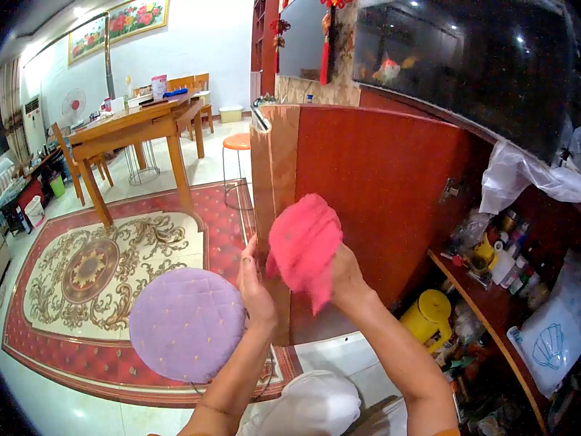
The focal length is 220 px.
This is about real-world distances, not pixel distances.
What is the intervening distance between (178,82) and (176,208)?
1.602 metres

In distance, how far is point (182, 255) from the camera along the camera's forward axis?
3.450 ft

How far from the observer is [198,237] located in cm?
116.1

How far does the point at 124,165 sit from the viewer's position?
4.894 ft

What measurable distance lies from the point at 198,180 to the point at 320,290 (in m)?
1.627

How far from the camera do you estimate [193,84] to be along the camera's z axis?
6.713 feet

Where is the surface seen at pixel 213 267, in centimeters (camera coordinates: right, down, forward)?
(-38.0, 24.2, 102.6)

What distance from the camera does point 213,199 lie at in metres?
1.415

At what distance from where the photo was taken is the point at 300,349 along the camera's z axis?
705 millimetres

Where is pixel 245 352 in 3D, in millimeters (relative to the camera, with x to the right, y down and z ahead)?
(-72, 206, 292)

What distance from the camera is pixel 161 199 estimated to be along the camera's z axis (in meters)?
1.364

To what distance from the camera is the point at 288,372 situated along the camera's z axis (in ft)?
2.147

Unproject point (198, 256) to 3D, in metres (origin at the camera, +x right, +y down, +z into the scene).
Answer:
(-0.474, 0.199, 1.069)

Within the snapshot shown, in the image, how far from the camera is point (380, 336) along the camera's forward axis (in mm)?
282

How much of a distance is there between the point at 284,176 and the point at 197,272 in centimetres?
35.8

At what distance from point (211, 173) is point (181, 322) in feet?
5.221
